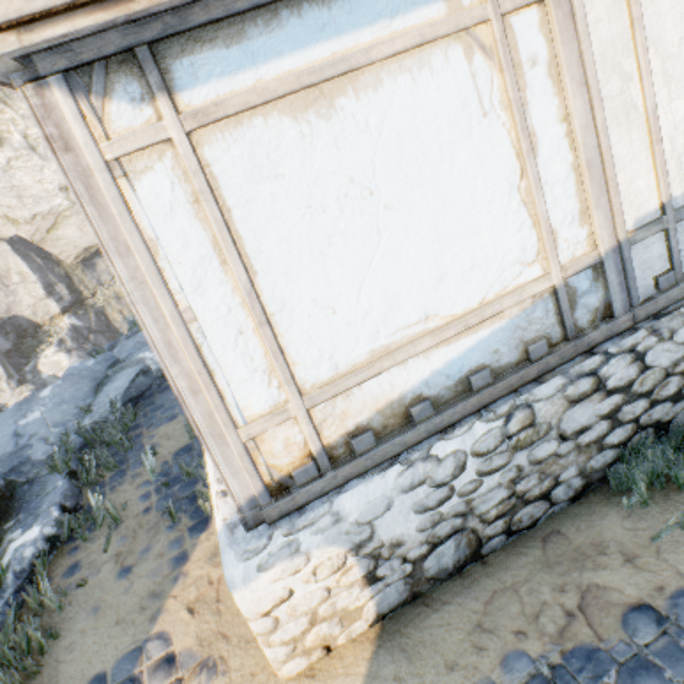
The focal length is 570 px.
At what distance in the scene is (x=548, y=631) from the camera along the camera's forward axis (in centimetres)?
368

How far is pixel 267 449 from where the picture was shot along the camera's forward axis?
3680 mm

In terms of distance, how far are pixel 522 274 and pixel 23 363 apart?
29.5m

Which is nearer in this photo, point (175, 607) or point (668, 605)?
point (668, 605)

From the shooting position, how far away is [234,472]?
3654 mm

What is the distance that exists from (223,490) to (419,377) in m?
1.67

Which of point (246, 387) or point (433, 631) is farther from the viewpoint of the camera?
point (433, 631)

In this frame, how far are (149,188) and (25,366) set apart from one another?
28773mm

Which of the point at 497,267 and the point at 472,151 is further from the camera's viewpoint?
the point at 497,267

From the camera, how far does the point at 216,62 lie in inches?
110

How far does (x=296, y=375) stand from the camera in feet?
11.7

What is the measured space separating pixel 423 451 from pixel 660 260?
7.54 feet

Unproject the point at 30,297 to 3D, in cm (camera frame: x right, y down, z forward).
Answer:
(-1594, -243, 2925)

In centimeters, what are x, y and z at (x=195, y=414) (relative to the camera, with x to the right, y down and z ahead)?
(-86, 40, 344)

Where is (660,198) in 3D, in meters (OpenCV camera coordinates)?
(2.31, -1.05, 3.97)

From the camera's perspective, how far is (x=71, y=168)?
9.12ft

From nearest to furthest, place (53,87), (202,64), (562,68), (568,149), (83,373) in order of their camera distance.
(53,87), (202,64), (562,68), (568,149), (83,373)

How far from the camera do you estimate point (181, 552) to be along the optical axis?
5487mm

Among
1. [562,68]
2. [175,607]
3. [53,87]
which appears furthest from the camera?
[175,607]

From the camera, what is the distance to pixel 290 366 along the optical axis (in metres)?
3.53

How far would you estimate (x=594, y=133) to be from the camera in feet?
11.8

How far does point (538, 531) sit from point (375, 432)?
4.85 feet

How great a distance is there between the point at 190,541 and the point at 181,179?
3783 millimetres
